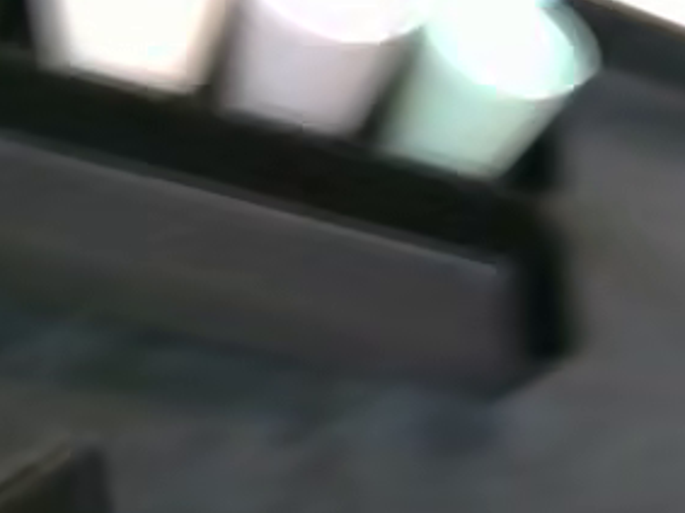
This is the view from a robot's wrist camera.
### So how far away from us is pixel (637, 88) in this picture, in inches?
19.9

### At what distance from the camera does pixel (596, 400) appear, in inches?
13.7

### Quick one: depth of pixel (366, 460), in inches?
11.9

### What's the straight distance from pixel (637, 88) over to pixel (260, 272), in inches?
12.2

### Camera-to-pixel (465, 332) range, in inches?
13.8

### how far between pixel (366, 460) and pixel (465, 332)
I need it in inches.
3.2

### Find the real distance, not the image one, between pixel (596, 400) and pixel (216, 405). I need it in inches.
6.7

